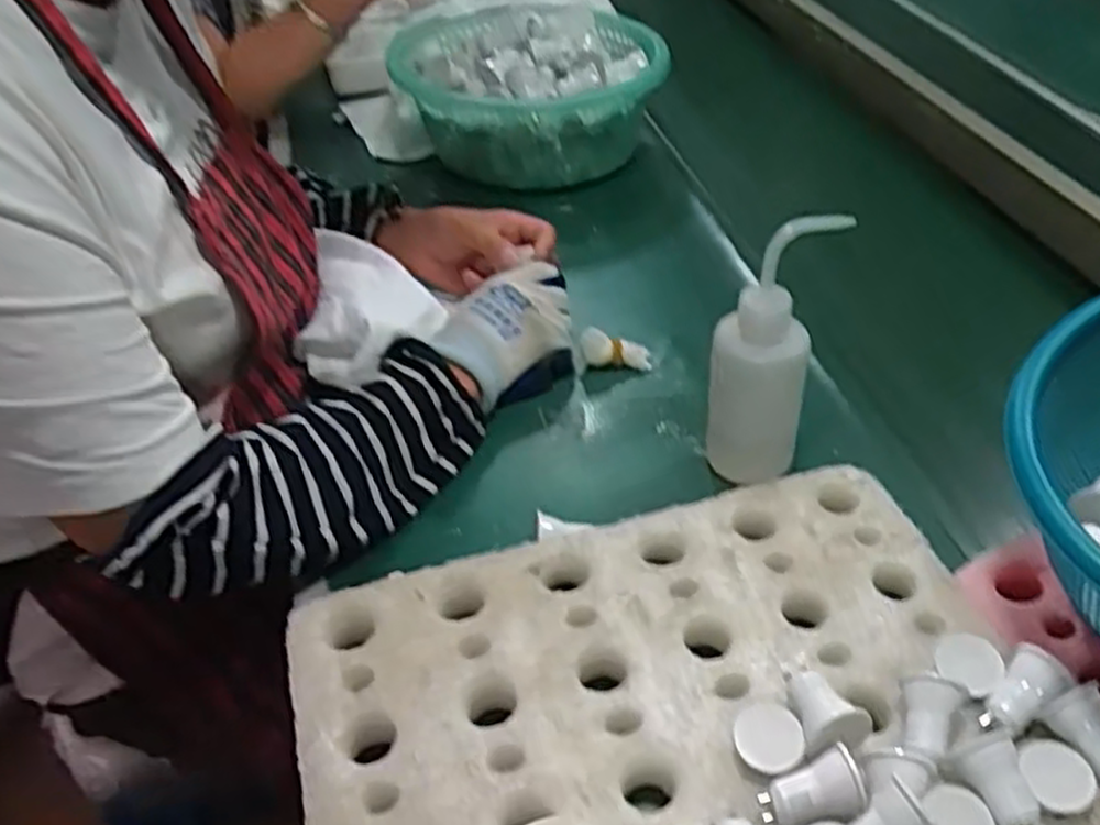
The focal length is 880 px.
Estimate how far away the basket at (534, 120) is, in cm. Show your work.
Edge pixels: (386, 69), (670, 69)
Actual size ≈ 29.6 cm
Apparent size = 670 - 386 = 284 px
Depth = focal length · actual size / apparent size = 880 · 29.6 / 284 = 91.7 cm
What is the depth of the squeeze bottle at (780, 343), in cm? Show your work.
Edge pixels: (806, 215), (732, 484)
Actual size ≈ 18.1 cm
Apparent size = √((806 - 732)² + (484 - 215)²) = 279 px
Depth = focal length · actual size / apparent size = 880 · 18.1 / 279 = 57.1 cm
